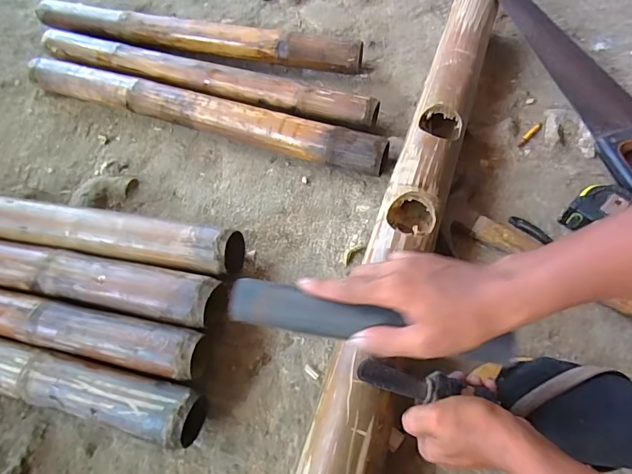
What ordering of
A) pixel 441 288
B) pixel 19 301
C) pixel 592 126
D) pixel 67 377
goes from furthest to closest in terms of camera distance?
1. pixel 592 126
2. pixel 19 301
3. pixel 67 377
4. pixel 441 288

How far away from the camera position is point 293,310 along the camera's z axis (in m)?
0.355

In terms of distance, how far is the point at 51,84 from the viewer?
2.418ft

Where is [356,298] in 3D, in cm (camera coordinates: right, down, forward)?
(3.4, 5.1, 34.0)

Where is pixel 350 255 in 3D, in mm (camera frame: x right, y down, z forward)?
(46, 24, 553)

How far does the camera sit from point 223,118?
25.23 inches

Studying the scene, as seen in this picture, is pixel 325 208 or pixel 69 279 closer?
pixel 69 279

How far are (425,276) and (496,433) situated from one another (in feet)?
0.480

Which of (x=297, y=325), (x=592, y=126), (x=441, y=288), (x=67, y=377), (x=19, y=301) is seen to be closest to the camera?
(x=441, y=288)

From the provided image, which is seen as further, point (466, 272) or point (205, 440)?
point (205, 440)

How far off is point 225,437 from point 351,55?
0.603 meters

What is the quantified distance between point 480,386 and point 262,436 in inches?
9.27

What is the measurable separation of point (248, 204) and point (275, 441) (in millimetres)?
316

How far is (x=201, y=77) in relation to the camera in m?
0.709

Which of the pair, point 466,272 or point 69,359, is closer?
point 466,272

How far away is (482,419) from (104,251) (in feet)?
1.530

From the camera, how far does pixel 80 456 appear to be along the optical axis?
18.30 inches

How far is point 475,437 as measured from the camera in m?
0.351

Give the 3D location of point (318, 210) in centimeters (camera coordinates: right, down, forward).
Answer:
(0.3, -3.9, 60.3)

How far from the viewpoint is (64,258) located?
19.94 inches

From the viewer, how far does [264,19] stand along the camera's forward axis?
867mm

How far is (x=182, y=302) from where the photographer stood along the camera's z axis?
46.7cm

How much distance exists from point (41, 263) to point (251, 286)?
31.0 centimetres
